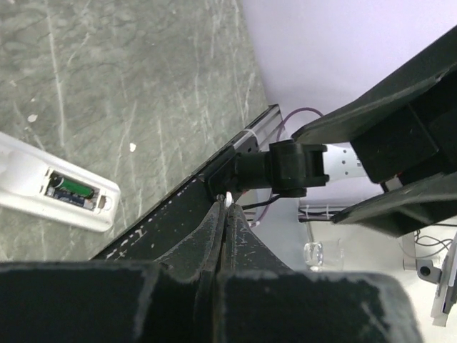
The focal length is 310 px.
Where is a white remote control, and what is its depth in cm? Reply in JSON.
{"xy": [12, 172], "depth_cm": 21.6}
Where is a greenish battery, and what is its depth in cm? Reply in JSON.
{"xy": [73, 190], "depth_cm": 25.7}
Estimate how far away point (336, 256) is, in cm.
83.8
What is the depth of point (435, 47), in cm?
18.6
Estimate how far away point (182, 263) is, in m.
0.077
